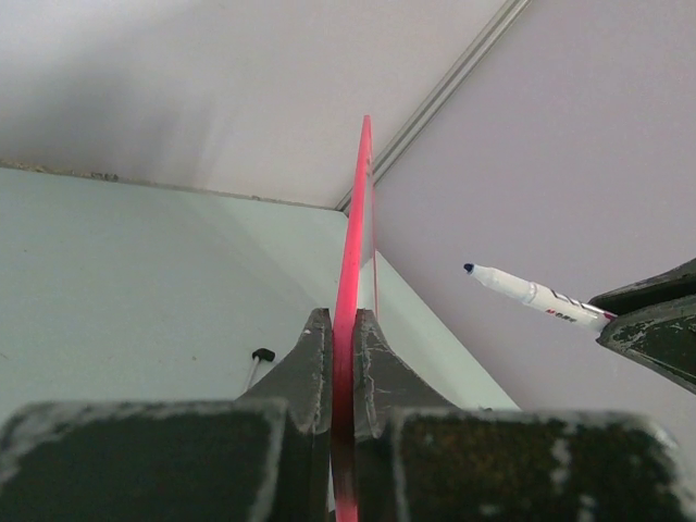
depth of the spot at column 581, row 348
82.7 centimeters
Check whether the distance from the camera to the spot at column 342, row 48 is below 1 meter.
yes
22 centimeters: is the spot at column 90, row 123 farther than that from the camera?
yes
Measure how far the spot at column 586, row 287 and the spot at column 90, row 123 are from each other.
79.1 centimeters
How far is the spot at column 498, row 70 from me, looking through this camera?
88.3 centimeters
